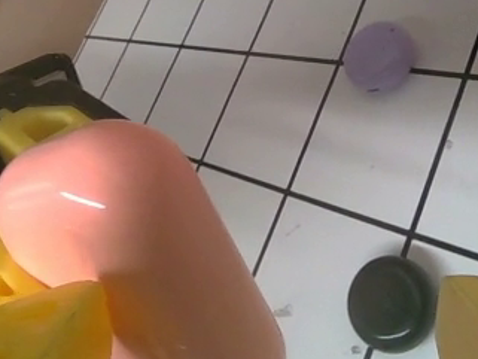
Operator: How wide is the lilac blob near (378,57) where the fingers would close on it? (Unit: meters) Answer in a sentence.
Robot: To grasp the lilac blob near (378,57), the gripper must open about 0.047 m.
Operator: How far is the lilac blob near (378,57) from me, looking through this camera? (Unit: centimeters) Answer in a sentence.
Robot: The estimated depth of the lilac blob near (378,57) from the camera is 37.8 cm.
